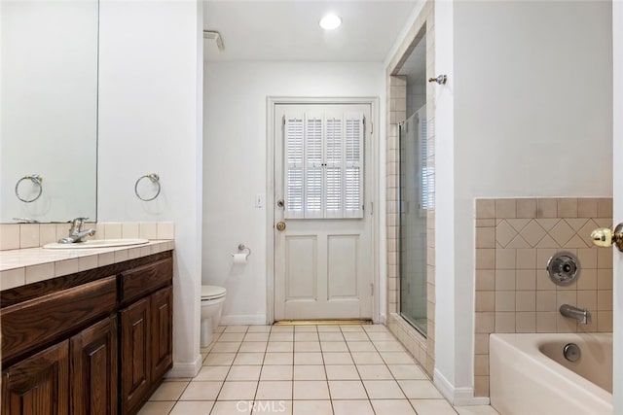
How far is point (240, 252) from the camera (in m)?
3.170
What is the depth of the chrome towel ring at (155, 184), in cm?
214.6
